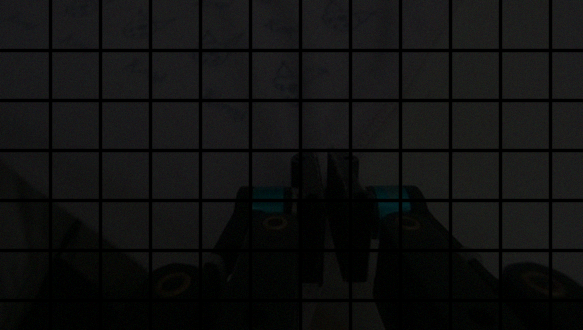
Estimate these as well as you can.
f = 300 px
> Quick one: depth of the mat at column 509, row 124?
about 4.9 inches
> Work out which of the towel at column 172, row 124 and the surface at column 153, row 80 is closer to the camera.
the towel at column 172, row 124
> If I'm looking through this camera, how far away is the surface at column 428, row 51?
about 5.8 inches
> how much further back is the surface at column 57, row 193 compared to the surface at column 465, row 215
about 0.9 inches
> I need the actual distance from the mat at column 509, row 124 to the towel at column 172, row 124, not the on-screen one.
about 5.7 inches
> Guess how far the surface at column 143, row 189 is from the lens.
about 4.4 inches
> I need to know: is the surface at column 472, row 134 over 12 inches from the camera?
no
